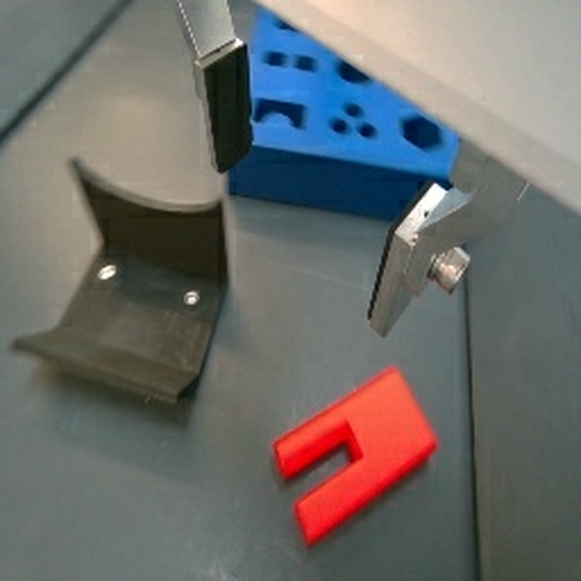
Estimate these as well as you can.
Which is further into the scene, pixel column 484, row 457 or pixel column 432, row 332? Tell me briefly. pixel column 432, row 332
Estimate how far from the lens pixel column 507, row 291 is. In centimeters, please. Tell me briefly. Close to 28.4 cm.
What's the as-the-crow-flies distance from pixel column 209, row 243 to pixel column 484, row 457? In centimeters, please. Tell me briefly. 23.1 cm or so.
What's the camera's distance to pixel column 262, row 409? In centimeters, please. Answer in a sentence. It's roughly 26.3 cm from the lens.
